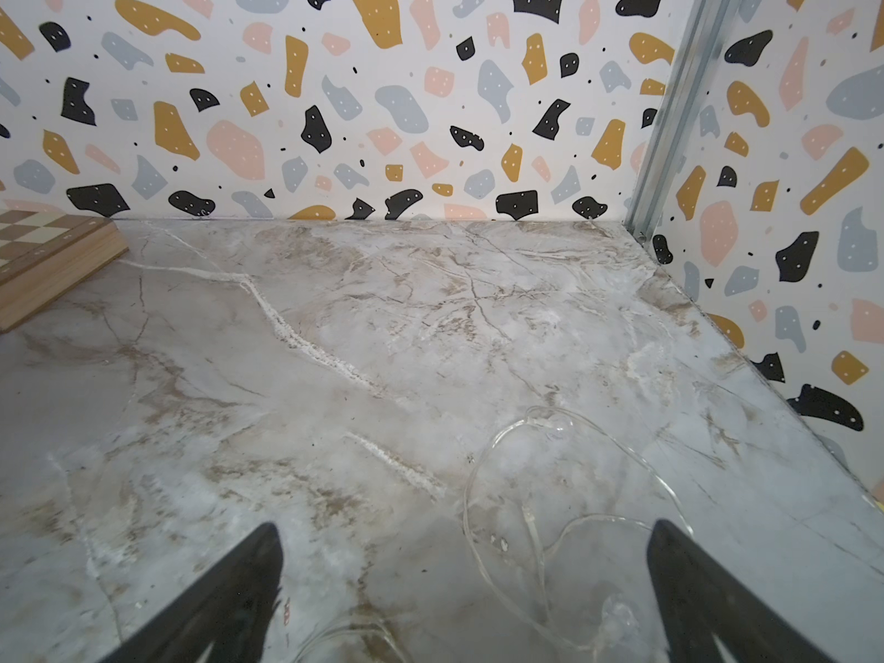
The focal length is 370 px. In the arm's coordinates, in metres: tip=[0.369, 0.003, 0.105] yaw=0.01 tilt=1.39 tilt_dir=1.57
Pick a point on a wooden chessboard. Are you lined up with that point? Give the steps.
Wooden chessboard: at (45, 240)
Where the gripper would land if lowered straight down: (454, 656)
Error right in the image ≈ -0.345 m
Error up in the image ≈ 0.236 m
Image right, in the arm's axes = (cos(yaw), sin(yaw)) = (cos(0.01), sin(0.01)) = (1.000, 0.010)
Image up, in the arm's axes = (-sin(yaw), cos(yaw)) = (-0.010, 1.000)
Move = error right * image right + error up * image up = -0.345 * (1.000, 0.010) + 0.236 * (-0.010, 1.000) = (-0.347, 0.233) m
Goal = tip + move = (0.369, 0.003) + (-0.347, 0.233) = (0.022, 0.236) m
Length of the move = sqrt((-0.347)^2 + 0.233^2) = 0.418 m
Lined up (within 0.02 m)? 0.418 >= 0.02, so no
